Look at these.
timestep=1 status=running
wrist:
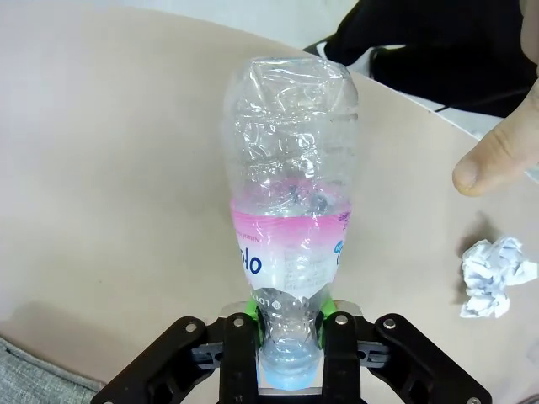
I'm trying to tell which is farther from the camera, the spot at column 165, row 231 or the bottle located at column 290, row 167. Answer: spot at column 165, row 231
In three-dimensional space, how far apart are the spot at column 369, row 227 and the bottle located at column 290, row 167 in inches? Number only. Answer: 3.6
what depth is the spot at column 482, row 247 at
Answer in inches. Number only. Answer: 6.8
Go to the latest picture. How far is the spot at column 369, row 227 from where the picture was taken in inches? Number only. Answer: 6.8
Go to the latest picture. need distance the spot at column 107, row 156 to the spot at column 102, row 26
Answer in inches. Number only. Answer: 2.9
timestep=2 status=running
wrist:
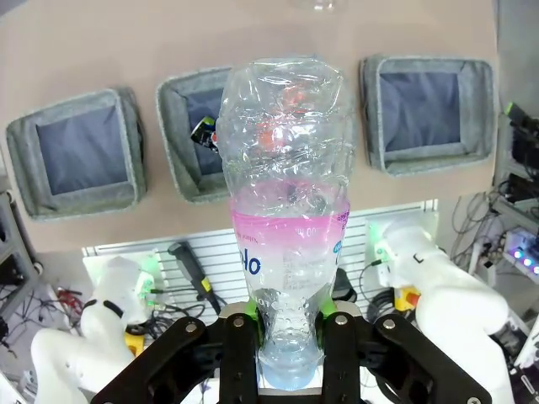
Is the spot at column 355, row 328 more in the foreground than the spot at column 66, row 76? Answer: yes
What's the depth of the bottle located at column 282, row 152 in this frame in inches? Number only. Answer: 3.4
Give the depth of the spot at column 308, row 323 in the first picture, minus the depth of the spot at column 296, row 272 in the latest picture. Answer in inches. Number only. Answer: 0.9
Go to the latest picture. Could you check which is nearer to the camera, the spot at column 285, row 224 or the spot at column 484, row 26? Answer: spot at column 285, row 224
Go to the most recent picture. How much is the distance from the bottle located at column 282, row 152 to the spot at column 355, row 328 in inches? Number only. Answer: 2.7
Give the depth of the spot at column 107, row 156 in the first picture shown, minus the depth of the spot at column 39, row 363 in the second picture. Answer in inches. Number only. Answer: -11.2
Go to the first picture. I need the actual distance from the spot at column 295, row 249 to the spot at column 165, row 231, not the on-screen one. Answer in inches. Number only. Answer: 3.5
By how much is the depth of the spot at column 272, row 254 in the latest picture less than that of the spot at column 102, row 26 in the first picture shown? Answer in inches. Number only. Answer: 1.2
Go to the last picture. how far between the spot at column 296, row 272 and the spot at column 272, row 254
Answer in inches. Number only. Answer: 0.4
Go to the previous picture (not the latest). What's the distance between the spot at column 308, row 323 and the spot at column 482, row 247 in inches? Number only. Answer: 5.6
